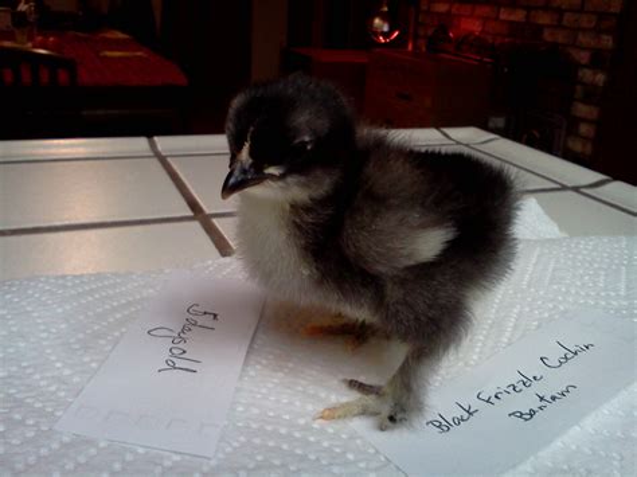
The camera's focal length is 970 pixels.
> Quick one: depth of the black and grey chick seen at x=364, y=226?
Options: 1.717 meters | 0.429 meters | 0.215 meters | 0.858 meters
0.215 meters
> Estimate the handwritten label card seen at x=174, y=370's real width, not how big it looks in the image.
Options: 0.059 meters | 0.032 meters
0.032 meters
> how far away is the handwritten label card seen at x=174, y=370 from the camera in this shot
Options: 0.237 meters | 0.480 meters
0.237 meters
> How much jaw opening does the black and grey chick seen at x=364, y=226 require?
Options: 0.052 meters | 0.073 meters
0.052 meters
